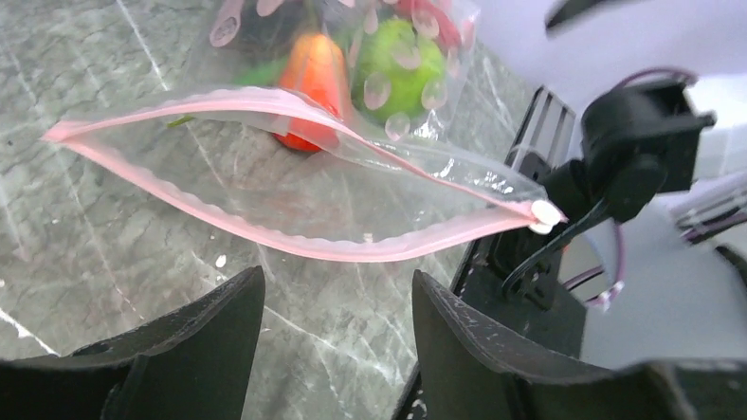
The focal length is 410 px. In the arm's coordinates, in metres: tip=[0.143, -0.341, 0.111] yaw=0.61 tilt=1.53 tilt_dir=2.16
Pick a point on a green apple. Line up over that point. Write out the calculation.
Green apple: pixel (412, 68)
Where the gripper would land: (256, 355)
Gap right in the image ≈ 0.061 m
Gap up in the image ≈ 0.201 m
Image right, in the arm's axes = (cos(yaw), sin(yaw)) = (cos(0.61), sin(0.61)) = (0.820, 0.573)
Image up, in the arm's axes = (-sin(yaw), cos(yaw)) = (-0.573, 0.820)
Move = gap right × image right + gap up × image up = 0.061 × (0.820, 0.573) + 0.201 × (-0.573, 0.820) = (-0.065, 0.200) m
New position = tip + move = (0.143, -0.341) + (-0.065, 0.200) = (0.078, -0.141) m
Length of the move = √((-0.065)² + 0.200²) = 0.210 m
Lined up before the move (within 0.02 m)? 0.210 ≥ 0.02, so no
